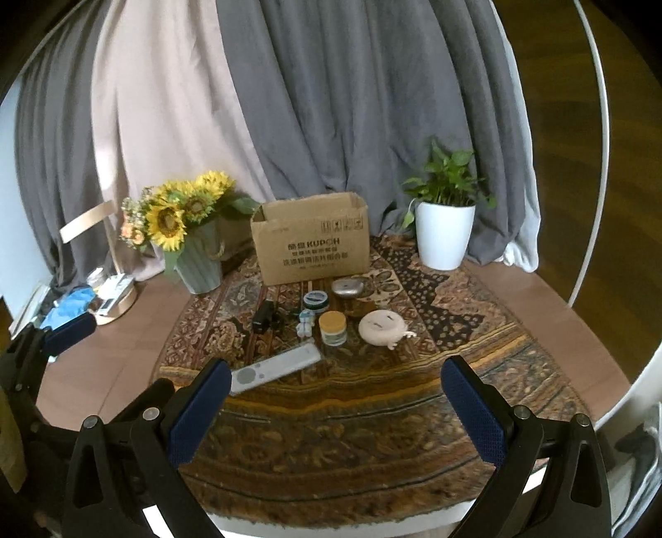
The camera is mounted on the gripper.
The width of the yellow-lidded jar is 1.5 in.
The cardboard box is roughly 8.9 in across.
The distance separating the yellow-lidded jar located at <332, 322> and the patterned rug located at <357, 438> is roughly 6.9 in.
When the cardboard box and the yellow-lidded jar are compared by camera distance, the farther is the cardboard box.
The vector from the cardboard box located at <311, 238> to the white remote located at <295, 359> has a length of 9.5 in.
